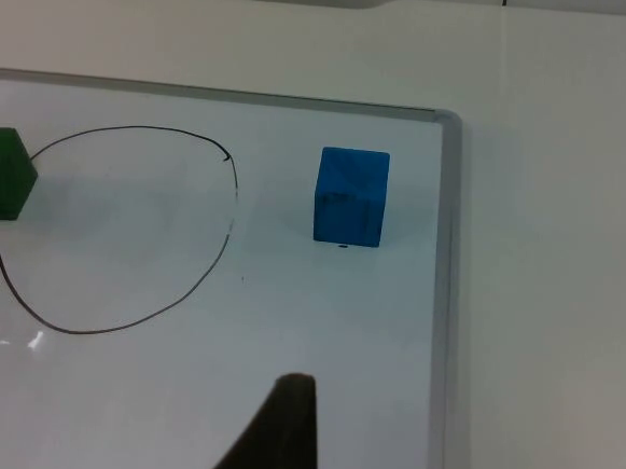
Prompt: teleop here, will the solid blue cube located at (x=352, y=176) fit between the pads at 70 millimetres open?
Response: Yep

